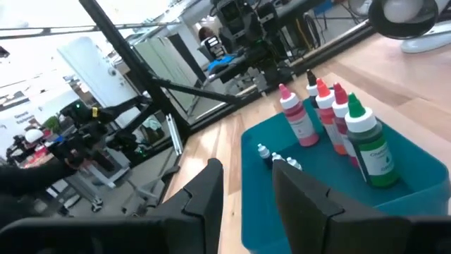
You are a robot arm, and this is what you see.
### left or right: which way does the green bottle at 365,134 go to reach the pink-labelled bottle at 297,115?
Left.

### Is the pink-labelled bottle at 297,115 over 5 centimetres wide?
No.

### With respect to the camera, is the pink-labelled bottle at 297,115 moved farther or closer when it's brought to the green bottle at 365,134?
Closer.

